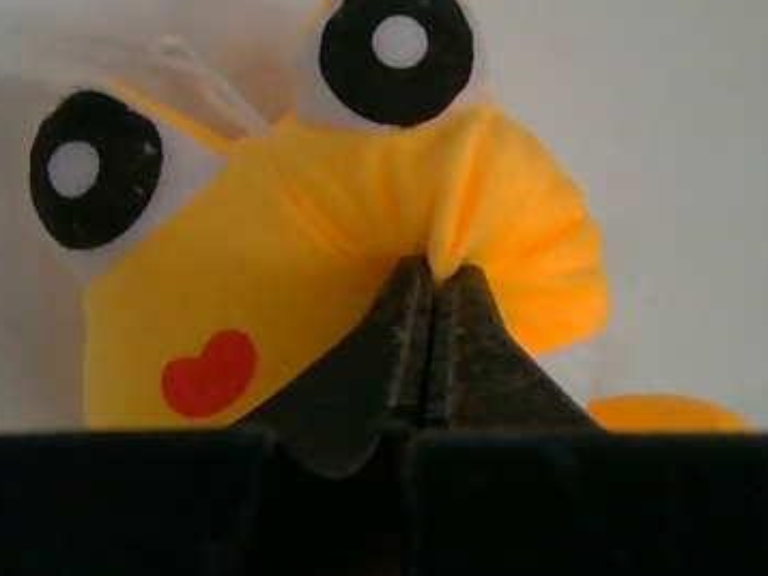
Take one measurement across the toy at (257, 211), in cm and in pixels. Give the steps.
Real size ≈ 8.5 cm
Edge pixels: (69, 259), (536, 141)
Apparent size = √((536 - 69)² + (259 - 141)²) = 482 px
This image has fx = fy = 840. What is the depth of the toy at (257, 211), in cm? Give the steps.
Depth = focal length × real size / apparent size = 840 × 8.5 / 482 = 14.8 cm
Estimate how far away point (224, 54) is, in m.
0.19
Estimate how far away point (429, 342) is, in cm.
10.3
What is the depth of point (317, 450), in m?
0.07
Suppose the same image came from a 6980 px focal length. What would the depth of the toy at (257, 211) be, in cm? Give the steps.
Depth = focal length × real size / apparent size = 6980 × 8.5 / 482 = 123.1 cm
